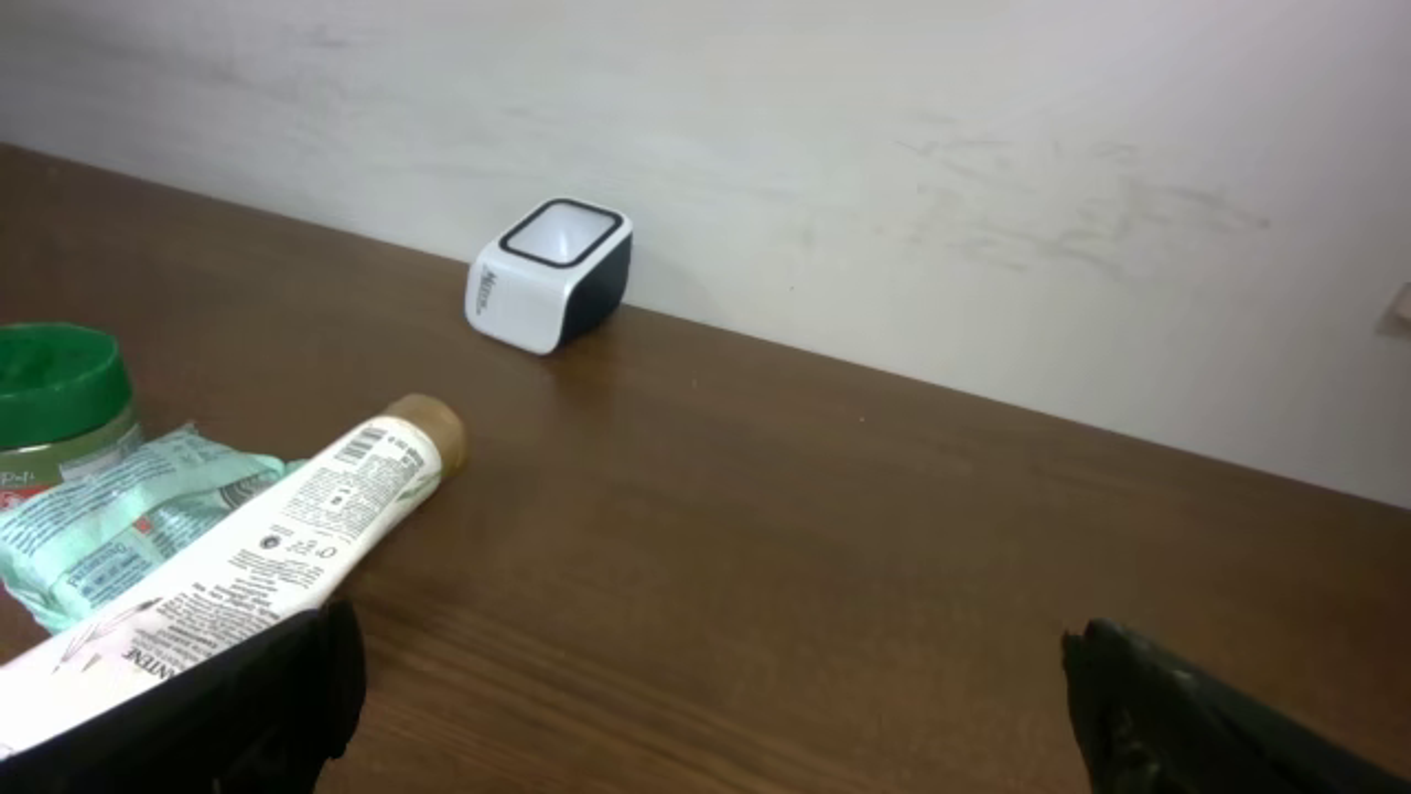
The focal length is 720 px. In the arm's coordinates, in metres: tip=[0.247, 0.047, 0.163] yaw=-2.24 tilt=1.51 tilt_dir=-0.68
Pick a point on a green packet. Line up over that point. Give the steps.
Green packet: pixel (91, 537)
Where the gripper would land: below the picture
Offset right in the picture ≈ -0.214 m
Offset up in the picture ≈ 0.143 m
Picture right, in the arm's axes = (cos(yaw), sin(yaw)) = (cos(-2.24), sin(-2.24)) = (-0.620, -0.784)
Picture up, in the arm's axes = (-sin(yaw), cos(yaw)) = (0.784, -0.620)
Move = offset right * picture right + offset up * picture up = -0.214 * (-0.620, -0.784) + 0.143 * (0.784, -0.620) = (0.245, 0.079) m
Goal = tip + move = (0.247, 0.047) + (0.245, 0.079) = (0.492, 0.126) m
Length of the move = sqrt(0.245^2 + 0.079^2) = 0.257 m
Lined up before the move (within 0.02 m)? 0.257 >= 0.02, so no
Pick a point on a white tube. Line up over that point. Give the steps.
White tube: pixel (261, 570)
Where the gripper would land: below the picture
Offset right in the picture ≈ -0.153 m
Offset up in the picture ≈ 0.145 m
Picture right, in the arm's axes = (cos(yaw), sin(yaw)) = (cos(-2.24), sin(-2.24)) = (-0.620, -0.784)
Picture up, in the arm's axes = (-sin(yaw), cos(yaw)) = (0.784, -0.620)
Move = offset right * picture right + offset up * picture up = -0.153 * (-0.620, -0.784) + 0.145 * (0.784, -0.620) = (0.209, 0.030) m
Goal = tip + move = (0.247, 0.047) + (0.209, 0.030) = (0.456, 0.077) m
Length of the move = sqrt(0.209^2 + 0.030^2) = 0.211 m
Lined up before the move (within 0.02 m)? 0.211 >= 0.02, so no
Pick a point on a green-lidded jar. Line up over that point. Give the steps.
Green-lidded jar: pixel (71, 431)
Where the gripper would land: below the picture
Offset right in the picture ≈ -0.235 m
Offset up in the picture ≈ 0.172 m
Picture right, in the arm's axes = (cos(yaw), sin(yaw)) = (cos(-2.24), sin(-2.24)) = (-0.620, -0.784)
Picture up, in the arm's axes = (-sin(yaw), cos(yaw)) = (0.784, -0.620)
Move = offset right * picture right + offset up * picture up = -0.235 * (-0.620, -0.784) + 0.172 * (0.784, -0.620) = (0.281, 0.078) m
Goal = tip + move = (0.247, 0.047) + (0.281, 0.078) = (0.528, 0.125) m
Length of the move = sqrt(0.281^2 + 0.078^2) = 0.292 m
Lined up before the move (within 0.02 m)? 0.292 >= 0.02, so no
